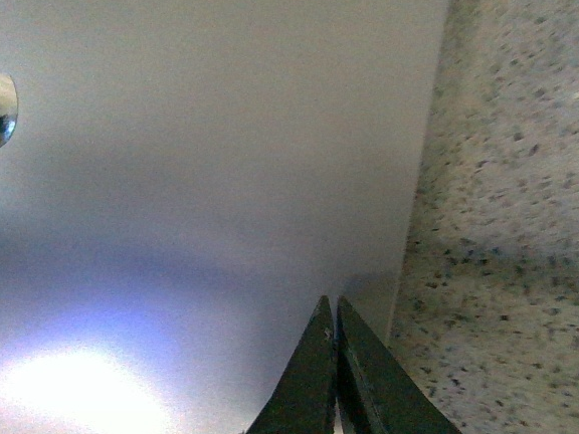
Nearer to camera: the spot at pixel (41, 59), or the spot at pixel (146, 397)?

spot at pixel (146, 397)

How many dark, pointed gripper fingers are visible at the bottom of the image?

There are two gripper fingers visible.

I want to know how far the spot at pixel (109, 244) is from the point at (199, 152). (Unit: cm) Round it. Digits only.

4

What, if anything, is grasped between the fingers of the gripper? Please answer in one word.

Nothing

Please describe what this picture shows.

The picture shows a close view of a smooth, flat grey panel with a bright reflection on it, beside a speckled stone-like surface, with dark gripper fingers at the bottom edge.

